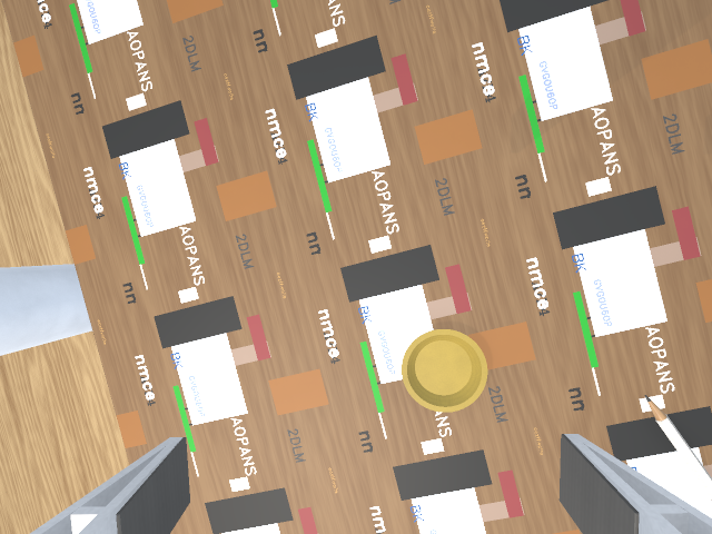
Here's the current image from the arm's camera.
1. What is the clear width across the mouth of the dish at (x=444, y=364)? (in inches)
2.2 inches
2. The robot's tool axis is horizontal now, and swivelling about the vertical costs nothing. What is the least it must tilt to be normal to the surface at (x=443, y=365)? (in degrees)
90 deg
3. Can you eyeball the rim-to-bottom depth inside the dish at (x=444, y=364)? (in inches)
0.3 inches
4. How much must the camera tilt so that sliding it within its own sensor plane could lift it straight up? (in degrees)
83 deg
